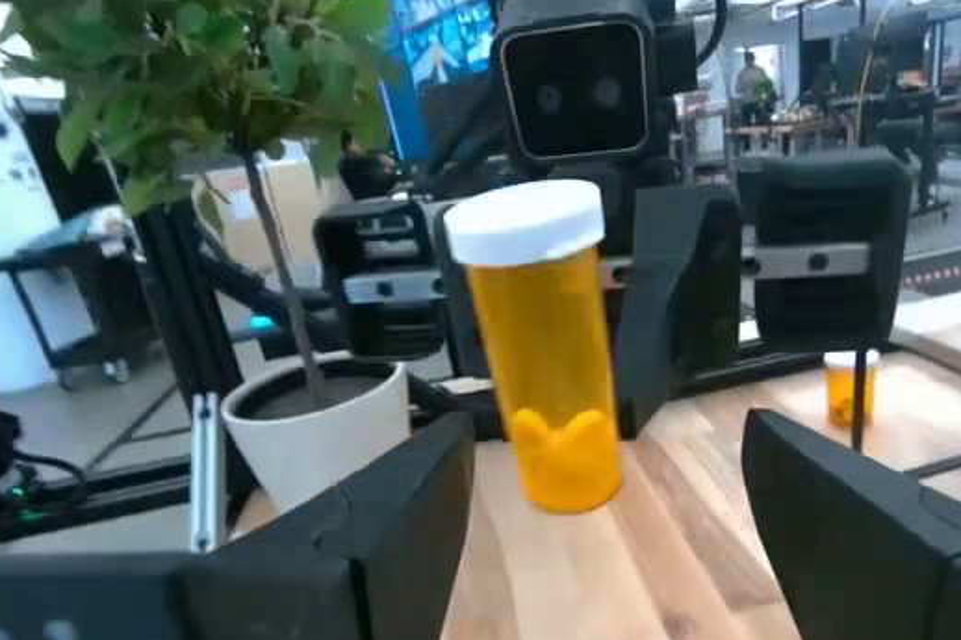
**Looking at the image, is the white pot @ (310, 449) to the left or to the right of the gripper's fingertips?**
Left

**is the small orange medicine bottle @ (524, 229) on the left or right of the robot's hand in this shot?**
Left

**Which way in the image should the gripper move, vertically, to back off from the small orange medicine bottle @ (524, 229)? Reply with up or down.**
Down

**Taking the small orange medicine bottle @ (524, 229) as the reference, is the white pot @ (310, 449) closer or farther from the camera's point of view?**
Farther

